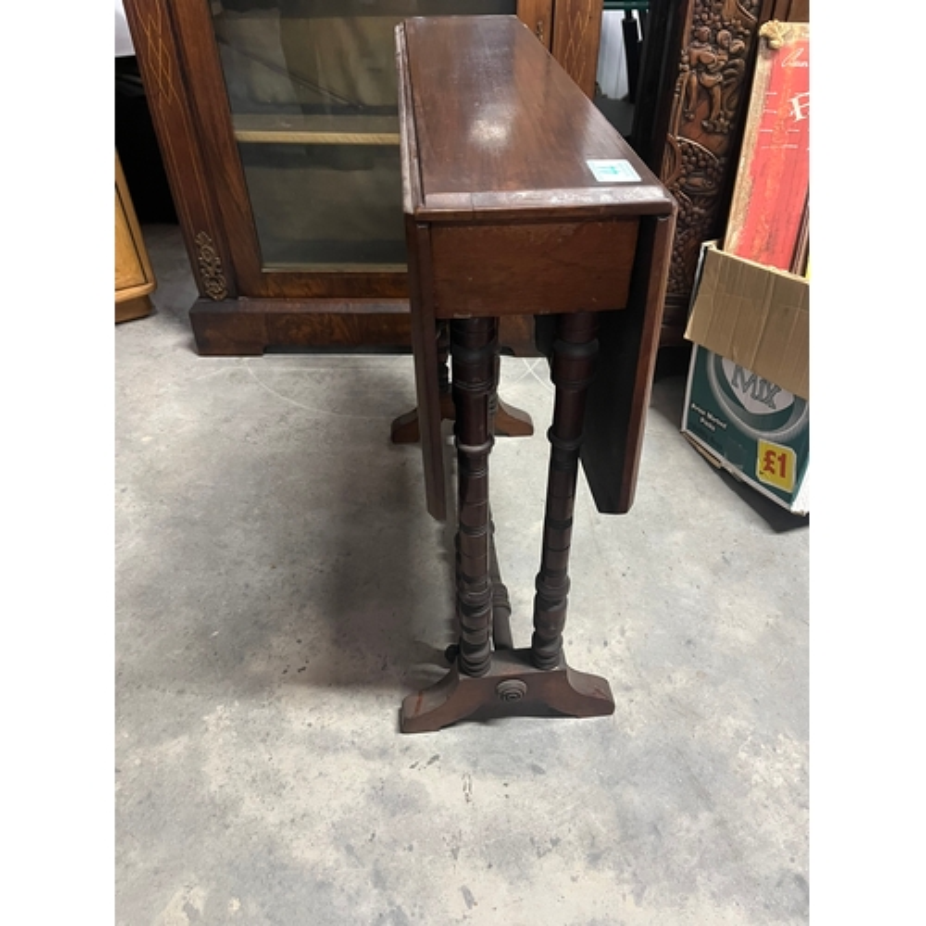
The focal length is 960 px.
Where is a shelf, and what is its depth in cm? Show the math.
Location: (315, 130)
Edge pixels: (236, 128), (397, 130)
Size in pixels = √((397 − 236)² + (130 − 128)²) = 161 px
Physical size ≈ 28.6 cm
Depth = focal length × physical size / size in pixels = 960 × 28.6 / 161 = 170.5 cm
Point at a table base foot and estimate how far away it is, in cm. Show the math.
Location: (506, 695)
Edge pixels: (402, 704), (608, 686)
Size in pixels = √((608 − 402)² + (704 − 686)²) = 207 px
Physical size ≈ 25.1 cm
Depth = focal length × physical size / size in pixels = 960 × 25.1 / 207 = 116.4 cm
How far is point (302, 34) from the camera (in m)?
1.617
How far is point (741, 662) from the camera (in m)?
1.247
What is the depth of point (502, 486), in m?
1.543
